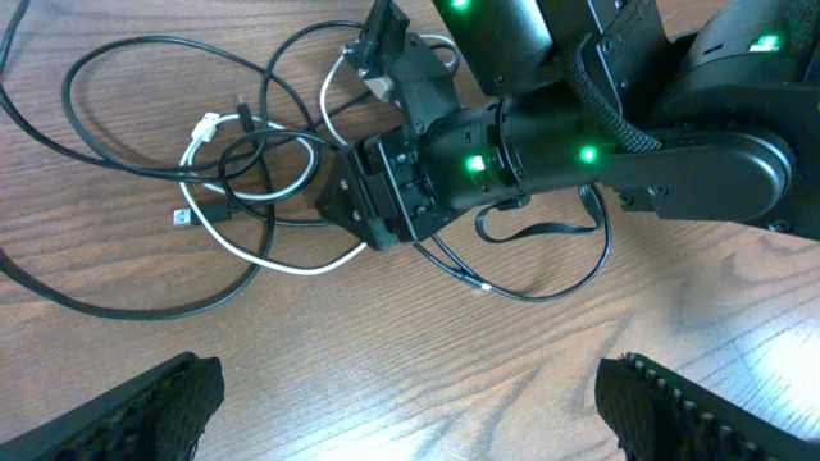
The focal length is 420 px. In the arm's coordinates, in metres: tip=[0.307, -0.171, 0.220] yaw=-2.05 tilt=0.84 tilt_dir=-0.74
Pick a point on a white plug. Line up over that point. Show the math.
White plug: at (203, 132)
Where the gripper would land: (323, 378)
Offset right in the picture ~ -0.108 m
Offset up in the picture ~ 0.177 m
Picture right, in the arm's axes = (cos(yaw), sin(yaw)) = (cos(-2.05), sin(-2.05)) = (-0.461, -0.887)
Picture up, in the arm's axes = (-sin(yaw), cos(yaw)) = (0.887, -0.461)
Move = offset right * picture right + offset up * picture up = -0.108 * (-0.461, -0.887) + 0.177 * (0.887, -0.461) = (0.207, 0.014) m
Target = tip + move = (0.307, -0.171) + (0.207, 0.014) = (0.514, -0.157) m
Distance to move = sqrt(0.207**2 + 0.014**2) = 0.207 m
Already lined up (within 0.02 m)? 0.207 >= 0.02, so no
